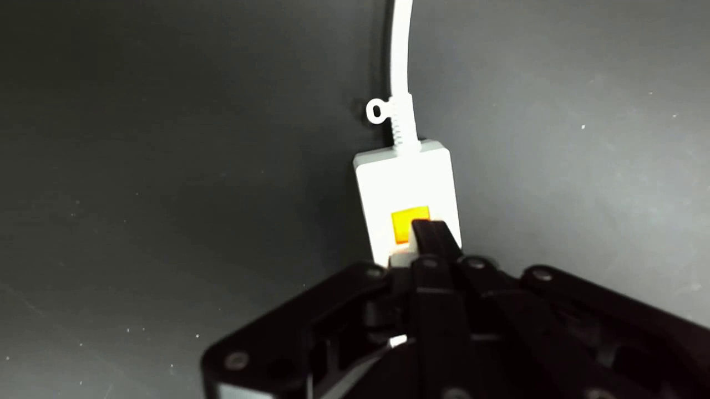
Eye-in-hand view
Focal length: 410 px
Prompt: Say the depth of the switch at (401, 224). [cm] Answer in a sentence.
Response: The switch at (401, 224) is at a depth of 22.4 cm.

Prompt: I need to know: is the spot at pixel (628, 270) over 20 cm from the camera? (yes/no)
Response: yes

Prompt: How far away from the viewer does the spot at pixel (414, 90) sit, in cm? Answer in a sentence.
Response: Measured from the camera, the spot at pixel (414, 90) is 23.6 cm away.

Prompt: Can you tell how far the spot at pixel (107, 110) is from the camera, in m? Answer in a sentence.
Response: The spot at pixel (107, 110) lies at roughly 0.231 m from the camera.

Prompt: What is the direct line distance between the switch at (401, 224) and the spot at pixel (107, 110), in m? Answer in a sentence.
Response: distance from the switch at (401, 224) to the spot at pixel (107, 110) is roughly 0.179 m

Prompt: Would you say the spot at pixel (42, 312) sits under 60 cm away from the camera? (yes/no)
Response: yes

